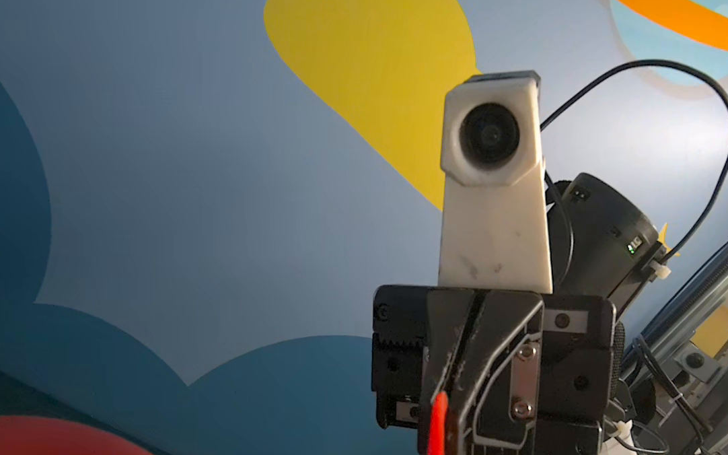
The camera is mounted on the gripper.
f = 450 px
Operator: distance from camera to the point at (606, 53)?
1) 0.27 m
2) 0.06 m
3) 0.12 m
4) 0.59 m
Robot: 4
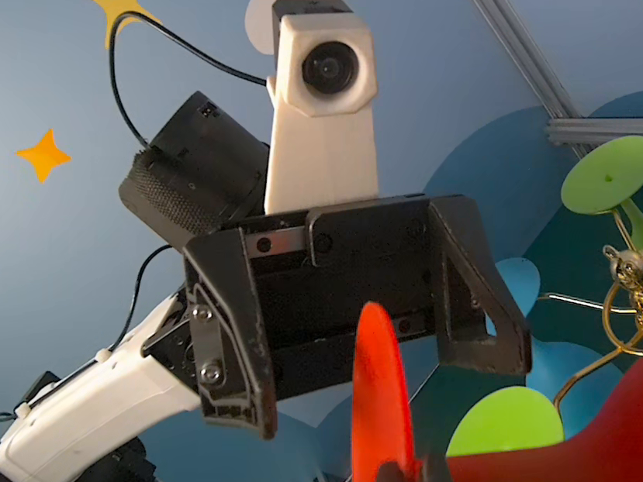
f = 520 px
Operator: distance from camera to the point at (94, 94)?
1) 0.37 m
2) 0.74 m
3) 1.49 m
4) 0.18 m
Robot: 2
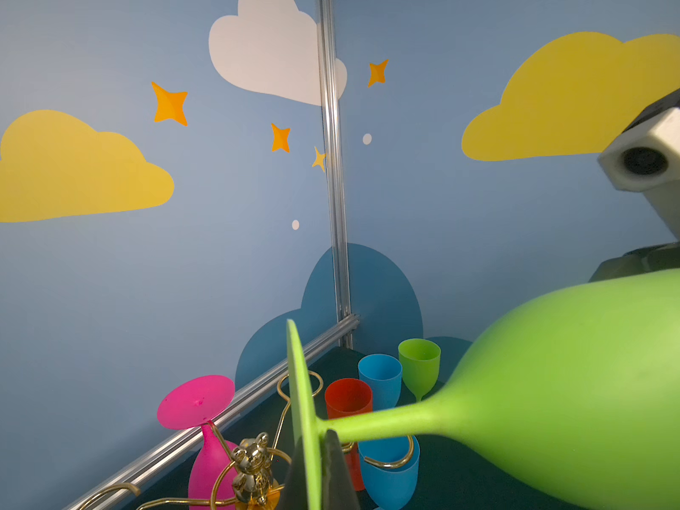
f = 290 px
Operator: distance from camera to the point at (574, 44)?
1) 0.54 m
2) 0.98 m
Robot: 1
